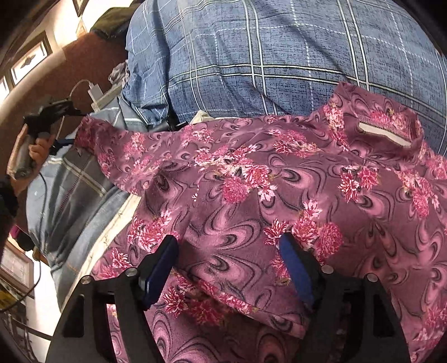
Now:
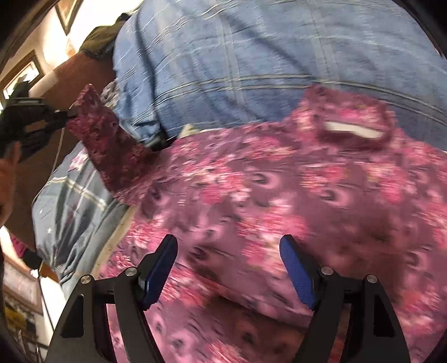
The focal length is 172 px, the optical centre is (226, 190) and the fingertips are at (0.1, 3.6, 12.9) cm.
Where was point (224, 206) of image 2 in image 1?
[247, 205]
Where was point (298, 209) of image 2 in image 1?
[331, 215]
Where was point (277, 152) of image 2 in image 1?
[303, 149]
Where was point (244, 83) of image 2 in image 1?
[269, 72]
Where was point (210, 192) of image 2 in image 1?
[230, 187]
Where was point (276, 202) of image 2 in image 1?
[307, 205]
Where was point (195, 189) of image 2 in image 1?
[211, 182]
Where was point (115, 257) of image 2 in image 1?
[110, 253]
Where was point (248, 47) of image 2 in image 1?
[276, 35]
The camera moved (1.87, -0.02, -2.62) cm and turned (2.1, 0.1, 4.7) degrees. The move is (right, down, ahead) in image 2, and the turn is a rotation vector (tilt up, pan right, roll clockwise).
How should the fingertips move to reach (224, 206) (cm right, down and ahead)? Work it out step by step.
Same point in image 1: (247, 205)
Lens distortion: small
Without the rotation = (247, 205) rotated by (-2.1, -0.1, -4.7) degrees = (248, 210)
Shift in x = 248 - 224 = 24 px
Pixels from centre = 248 - 226 = 22 px
Depth = (focal length × move right - pixels from centre × move ahead) / shift = (172 × 1.87 - 22 × (-2.62)) / 24 = (321.64 - (-57.64)) / 24 = 379.28 / 24 = 15.8 cm
Right of the camera = (x - centre x) × depth / focal length = (224 - 226) × 15.8 / 172 = -0.2 cm
Down from the camera = (y - centre y) × depth / focal length = (206 - 190) × 15.8 / 172 = 1.5 cm
From the fingertips = (right, down, depth) - fingertips = (-0.2, 1.5, 15.8) - (0.1, 3.6, 12.9) = (-0.3, -2.1, 2.9) cm
Between the fingers? no
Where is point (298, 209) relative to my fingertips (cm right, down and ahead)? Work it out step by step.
Same point in image 1: (331, 215)
Lens distortion: too large to triangulate
Estimated depth ≈ 13.3 cm
Right of the camera ≈ 6.0 cm
Down from the camera ≈ 1.6 cm
From the fingertips = (right, down, depth) - fingertips = (6.0, 1.6, 13.3) - (0.1, 3.6, 12.9) = (5.9, -2.0, 0.4) cm
Between the fingers? no
